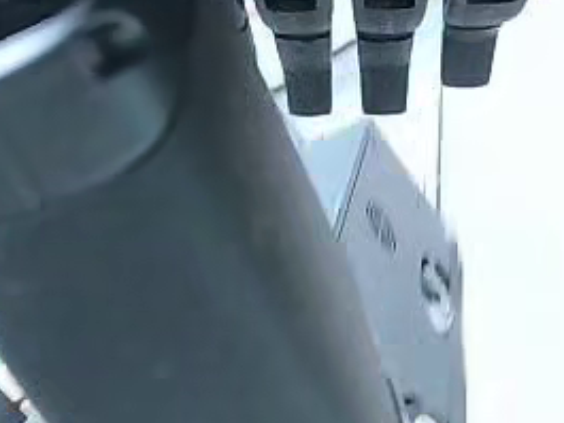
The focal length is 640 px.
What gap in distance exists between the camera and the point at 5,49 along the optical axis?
51 millimetres

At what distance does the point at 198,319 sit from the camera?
0.066 m

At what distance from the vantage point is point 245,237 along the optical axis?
0.065 meters

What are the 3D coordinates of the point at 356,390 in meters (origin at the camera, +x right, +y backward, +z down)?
(0.010, -0.085, 0.023)

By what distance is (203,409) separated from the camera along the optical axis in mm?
74

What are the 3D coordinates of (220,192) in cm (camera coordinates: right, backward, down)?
(-0.6, -6.2, -0.2)

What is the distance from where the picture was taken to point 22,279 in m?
0.061

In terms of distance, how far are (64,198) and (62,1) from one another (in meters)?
0.017

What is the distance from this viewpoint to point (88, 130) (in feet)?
0.178

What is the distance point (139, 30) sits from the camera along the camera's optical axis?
0.173 feet

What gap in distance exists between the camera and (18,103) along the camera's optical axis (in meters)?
0.052

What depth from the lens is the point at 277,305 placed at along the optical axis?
0.071 metres

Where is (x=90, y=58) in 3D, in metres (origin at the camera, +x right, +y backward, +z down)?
(-0.015, -0.051, -0.012)
